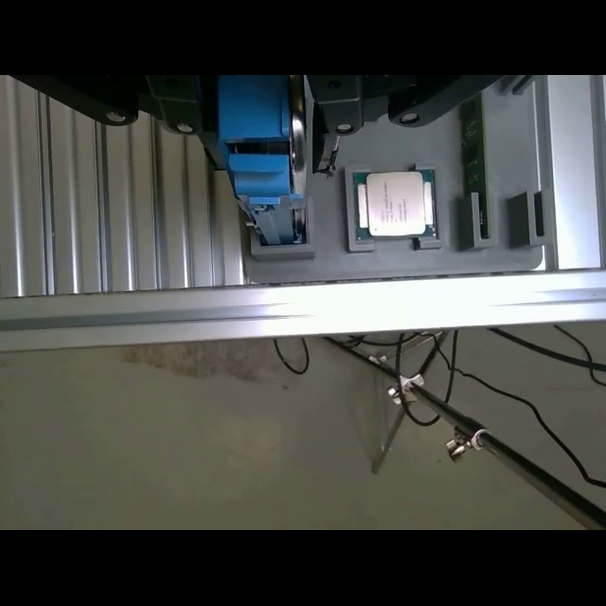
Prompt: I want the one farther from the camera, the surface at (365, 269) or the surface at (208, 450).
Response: The surface at (208, 450)

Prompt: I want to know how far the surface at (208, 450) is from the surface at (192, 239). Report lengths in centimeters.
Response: Approximately 101.0cm

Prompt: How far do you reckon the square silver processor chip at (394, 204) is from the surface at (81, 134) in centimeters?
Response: Approximately 22.9cm

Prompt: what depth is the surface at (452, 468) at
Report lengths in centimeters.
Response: Approximately 111.4cm

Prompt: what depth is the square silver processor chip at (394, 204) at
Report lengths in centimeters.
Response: Approximately 24.5cm

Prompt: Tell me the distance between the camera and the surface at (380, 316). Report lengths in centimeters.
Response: Approximately 26.5cm

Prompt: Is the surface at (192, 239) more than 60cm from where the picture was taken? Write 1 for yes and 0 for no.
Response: 0

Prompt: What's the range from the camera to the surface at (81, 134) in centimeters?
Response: Approximately 26.7cm

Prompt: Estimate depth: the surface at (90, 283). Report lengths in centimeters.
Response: Approximately 26.7cm

